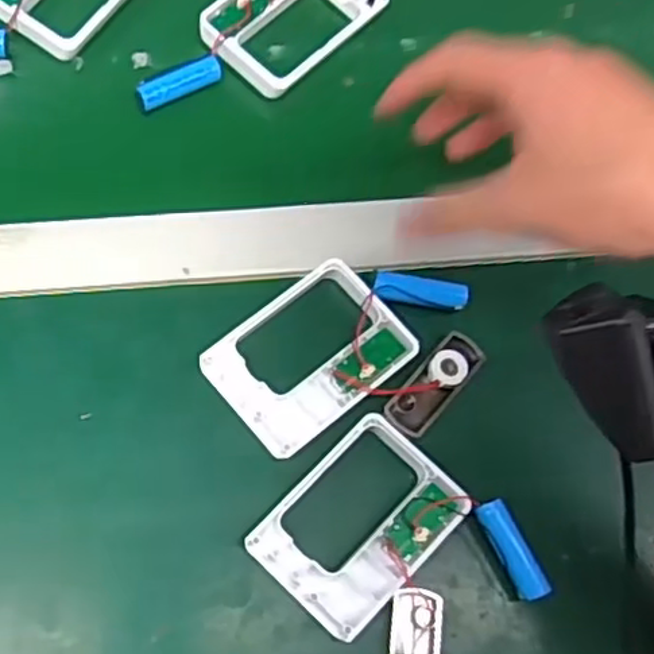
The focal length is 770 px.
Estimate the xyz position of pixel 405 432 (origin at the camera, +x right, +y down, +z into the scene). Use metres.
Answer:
(0.035, 0.056, 0.407)

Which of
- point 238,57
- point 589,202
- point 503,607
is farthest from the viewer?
point 238,57

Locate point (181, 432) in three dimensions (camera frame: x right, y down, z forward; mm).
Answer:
(-74, 53, 375)

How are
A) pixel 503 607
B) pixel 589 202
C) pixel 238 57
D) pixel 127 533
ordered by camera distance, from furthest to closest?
pixel 238 57, pixel 503 607, pixel 127 533, pixel 589 202

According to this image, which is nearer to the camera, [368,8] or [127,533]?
[127,533]

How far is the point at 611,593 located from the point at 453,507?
0.264ft

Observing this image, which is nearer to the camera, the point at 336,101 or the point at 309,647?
the point at 309,647

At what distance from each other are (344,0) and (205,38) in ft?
0.293

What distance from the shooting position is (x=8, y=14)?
437 mm

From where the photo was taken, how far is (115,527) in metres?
0.350

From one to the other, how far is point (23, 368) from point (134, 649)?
0.491ft

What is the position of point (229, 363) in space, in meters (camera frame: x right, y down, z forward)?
(-0.052, 0.020, 0.388)

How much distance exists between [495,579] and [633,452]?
0.312 feet

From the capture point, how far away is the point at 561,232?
318mm

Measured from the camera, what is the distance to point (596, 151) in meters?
0.307

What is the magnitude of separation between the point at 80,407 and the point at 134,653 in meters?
0.123

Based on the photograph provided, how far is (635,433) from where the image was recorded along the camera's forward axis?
337 millimetres

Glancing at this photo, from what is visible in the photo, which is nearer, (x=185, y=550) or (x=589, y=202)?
(x=589, y=202)

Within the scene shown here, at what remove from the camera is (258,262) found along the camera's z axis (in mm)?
421

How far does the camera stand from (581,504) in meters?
0.414

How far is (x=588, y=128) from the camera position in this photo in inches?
12.22

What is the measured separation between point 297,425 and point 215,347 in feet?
0.187

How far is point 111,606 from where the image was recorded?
33.8 centimetres
